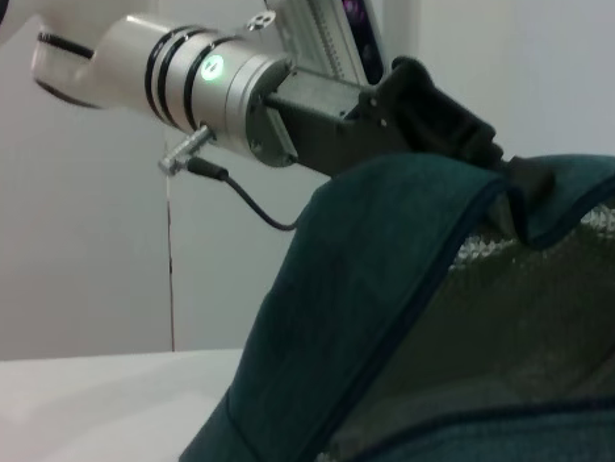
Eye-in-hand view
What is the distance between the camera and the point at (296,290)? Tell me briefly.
From the viewpoint of this photo, the point at (296,290) is 26.1 cm away.
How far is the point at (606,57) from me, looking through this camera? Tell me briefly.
The point at (606,57) lies at roughly 70.7 cm from the camera.
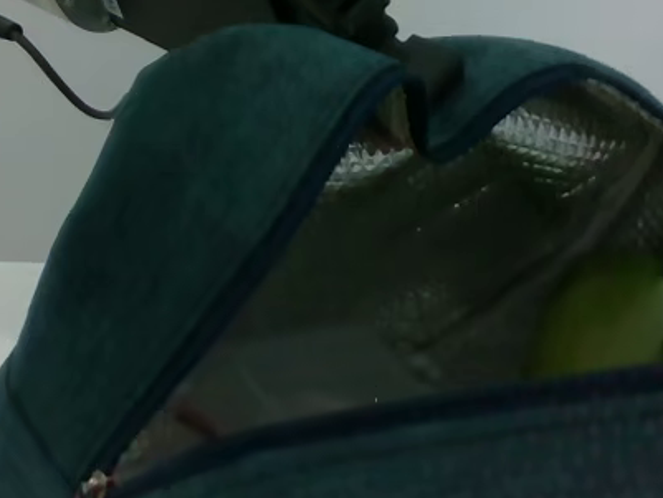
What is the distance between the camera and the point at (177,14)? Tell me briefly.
From the viewpoint of this photo, the point at (177,14) is 32.9 cm away.
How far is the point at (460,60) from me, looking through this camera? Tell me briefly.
The point at (460,60) lies at roughly 27.9 cm from the camera.
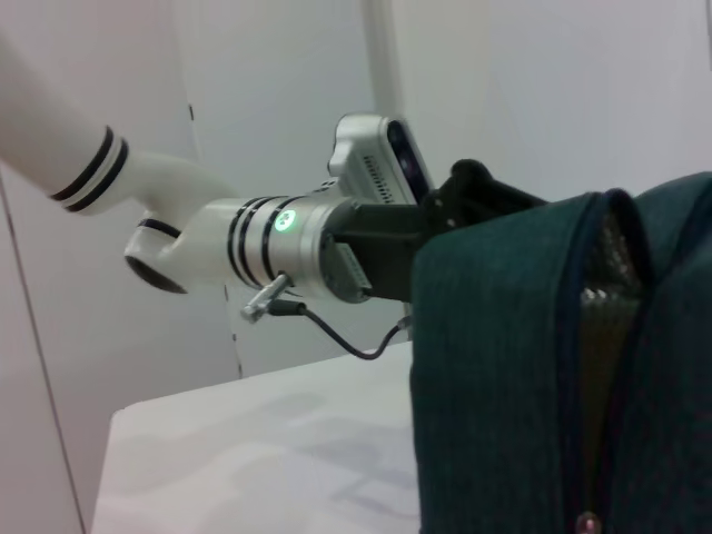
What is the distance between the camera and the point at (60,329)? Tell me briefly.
From the viewpoint of this photo, the point at (60,329) is 143.1 cm away.
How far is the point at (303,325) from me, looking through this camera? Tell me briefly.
The point at (303,325) lies at roughly 154.4 cm from the camera.
